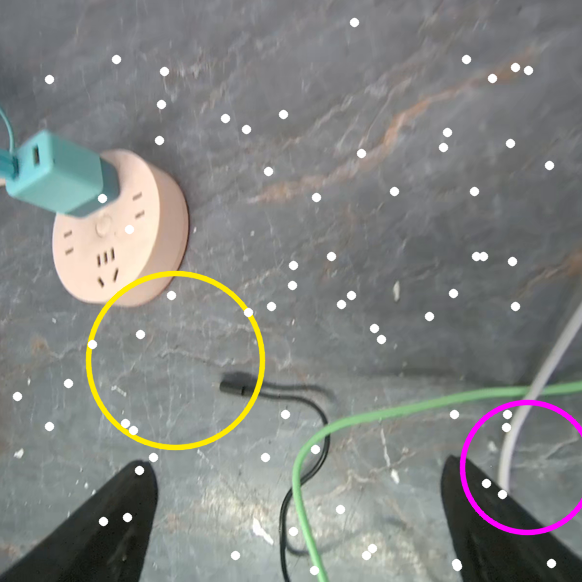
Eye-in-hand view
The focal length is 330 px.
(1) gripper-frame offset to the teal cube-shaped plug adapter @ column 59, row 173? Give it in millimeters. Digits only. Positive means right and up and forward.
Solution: -133, 59, 134
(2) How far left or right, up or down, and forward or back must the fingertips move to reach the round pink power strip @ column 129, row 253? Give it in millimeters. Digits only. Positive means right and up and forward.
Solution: -106, 12, 137
